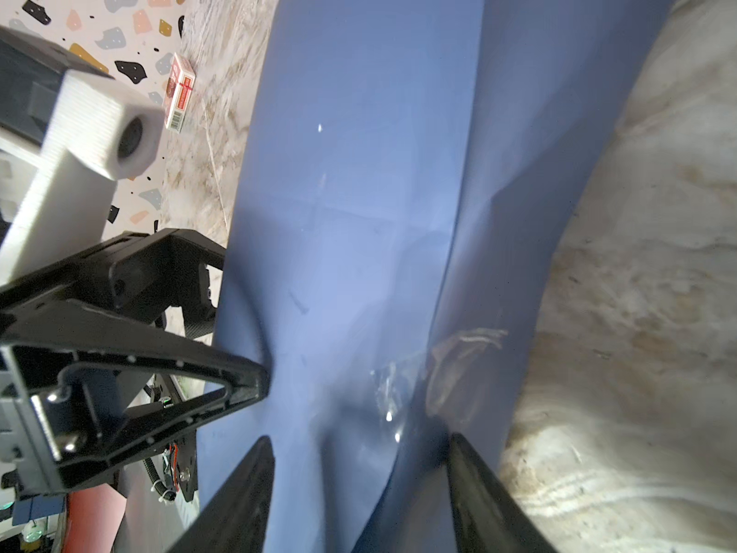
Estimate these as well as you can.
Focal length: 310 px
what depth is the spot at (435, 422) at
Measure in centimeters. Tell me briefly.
The spot at (435, 422) lies at roughly 8.9 cm from the camera.
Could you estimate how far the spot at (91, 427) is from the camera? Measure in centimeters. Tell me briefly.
The camera is separated from the spot at (91, 427) by 11.7 cm.
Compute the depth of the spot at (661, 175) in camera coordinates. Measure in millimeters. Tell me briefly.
The spot at (661, 175) appears at a camera distance of 106 mm.
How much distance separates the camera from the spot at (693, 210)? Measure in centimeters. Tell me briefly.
From the lens, the spot at (693, 210) is about 10.1 cm away.
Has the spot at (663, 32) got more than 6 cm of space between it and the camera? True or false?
true
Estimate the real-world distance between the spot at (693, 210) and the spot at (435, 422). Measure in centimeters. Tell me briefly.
As the crow flies, the spot at (693, 210) to the spot at (435, 422) is 10.3 cm.
